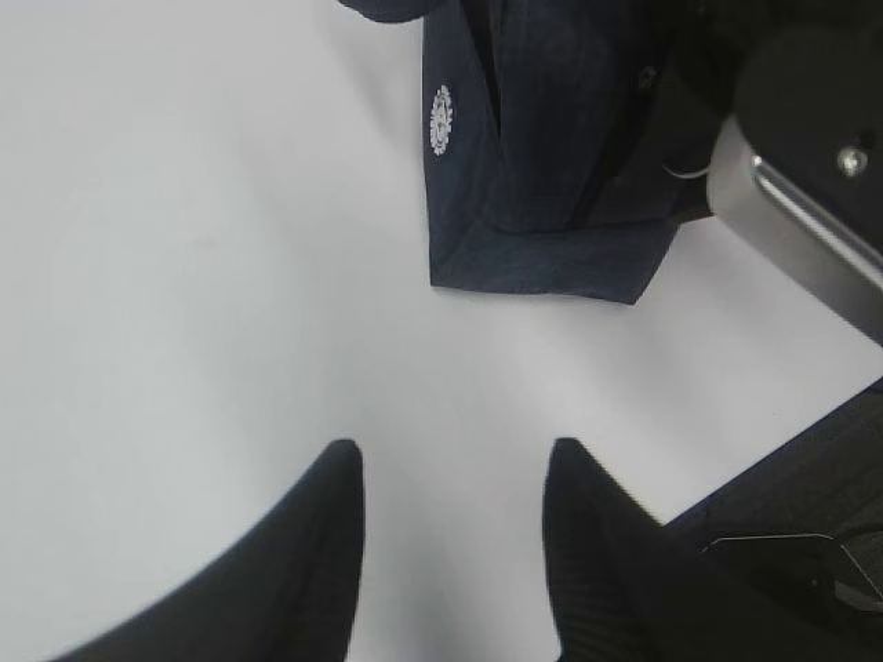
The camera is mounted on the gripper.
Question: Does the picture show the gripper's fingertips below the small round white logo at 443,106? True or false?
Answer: True.

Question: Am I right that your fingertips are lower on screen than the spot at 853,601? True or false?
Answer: False.

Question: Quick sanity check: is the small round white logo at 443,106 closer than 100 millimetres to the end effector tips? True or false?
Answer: False.

